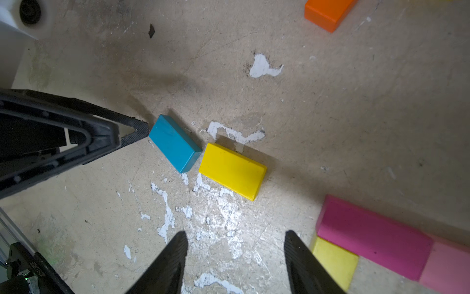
1. What's the yellow block located at (226, 166)'s width?
Just about 31 millimeters.
2. What does the grey-blue block located at (175, 144) measure across?
roughly 33 millimeters
3. In this image, which is closer: the pink block located at (366, 233) or the grey-blue block located at (175, 144)?
The pink block is nearer.
4. If I drew a straight line from the pink block located at (366, 233) to the grey-blue block located at (175, 144), how long would it be?
Looks like 175 millimeters.
5. Report the longest visible dimension of the yellow block located at (226, 166).
Estimated 60 millimeters.
